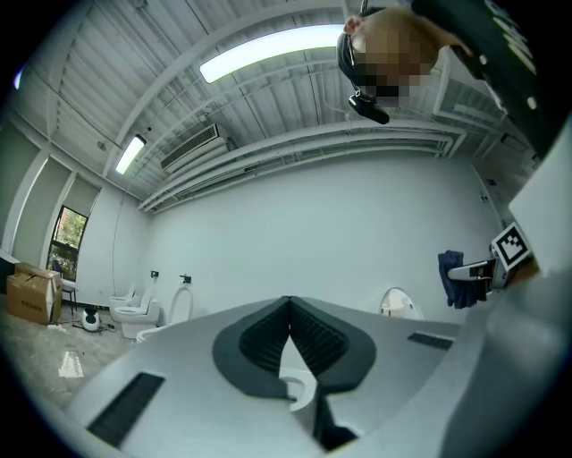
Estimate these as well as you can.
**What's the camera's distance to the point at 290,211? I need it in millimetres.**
1525 millimetres

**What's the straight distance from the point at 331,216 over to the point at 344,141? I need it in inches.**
33.5 inches

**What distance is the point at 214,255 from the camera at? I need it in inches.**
64.8 inches

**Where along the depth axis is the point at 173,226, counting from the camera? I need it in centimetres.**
222.4 centimetres

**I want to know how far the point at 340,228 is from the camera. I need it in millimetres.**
1287 millimetres

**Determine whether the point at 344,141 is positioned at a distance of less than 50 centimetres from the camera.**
no

